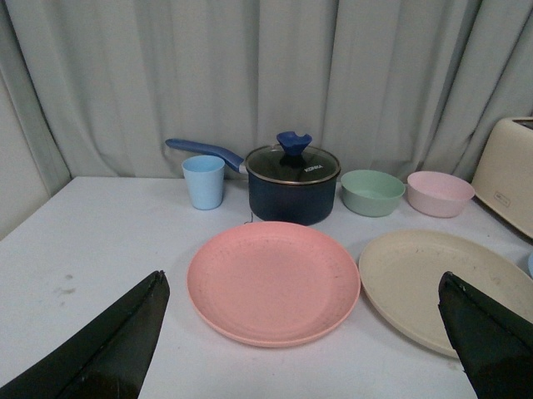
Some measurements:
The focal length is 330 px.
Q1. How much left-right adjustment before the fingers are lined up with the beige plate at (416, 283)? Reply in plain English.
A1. 7.8 in right or so.

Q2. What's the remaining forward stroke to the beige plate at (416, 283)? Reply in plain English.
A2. Approximately 10.3 in.

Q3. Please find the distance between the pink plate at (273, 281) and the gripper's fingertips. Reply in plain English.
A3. 14.5 in.

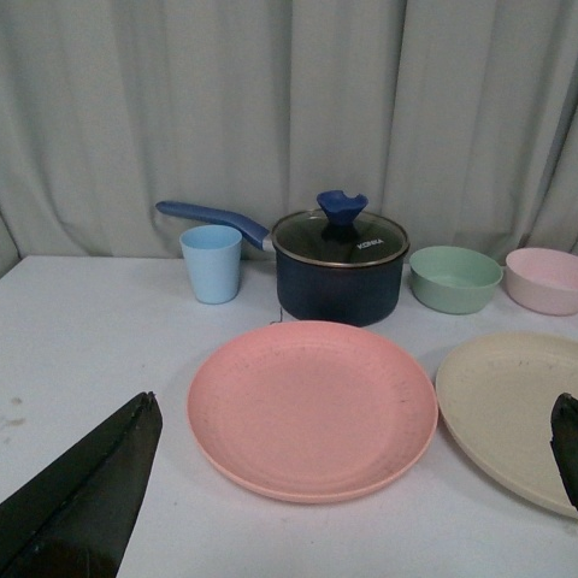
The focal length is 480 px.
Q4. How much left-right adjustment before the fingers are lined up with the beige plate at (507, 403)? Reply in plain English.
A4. 7.5 in right or so.

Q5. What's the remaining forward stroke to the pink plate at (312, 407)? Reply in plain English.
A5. Approximately 10.6 in.

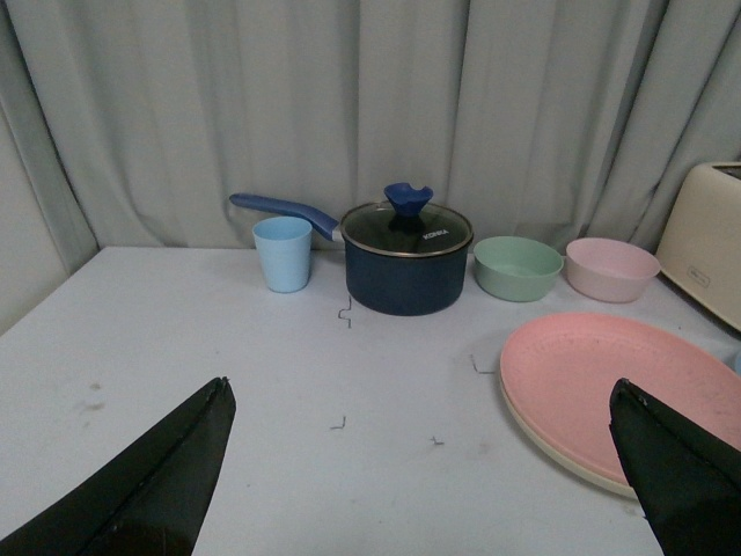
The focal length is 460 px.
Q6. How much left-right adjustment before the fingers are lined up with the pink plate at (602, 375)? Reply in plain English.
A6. 9.1 in right or so.

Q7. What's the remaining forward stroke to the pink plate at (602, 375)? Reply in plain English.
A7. Approximately 11.2 in.

